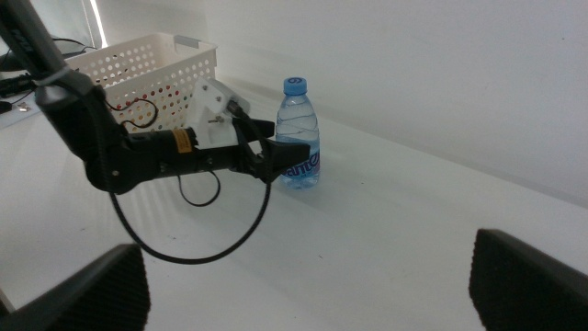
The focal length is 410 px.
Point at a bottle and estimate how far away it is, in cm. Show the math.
Location: (299, 137)
Edge pixels: (297, 77), (297, 188)
Size in pixels = 188 - 77 = 111 px
Actual size ≈ 16.7 cm
Depth = focal length × actual size / size in pixels = 410 × 16.7 / 111 = 61.7 cm
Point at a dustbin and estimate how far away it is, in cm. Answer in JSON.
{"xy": [139, 59], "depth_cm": 85.9}
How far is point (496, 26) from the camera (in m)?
0.602
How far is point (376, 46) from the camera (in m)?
0.741
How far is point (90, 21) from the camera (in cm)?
130.0
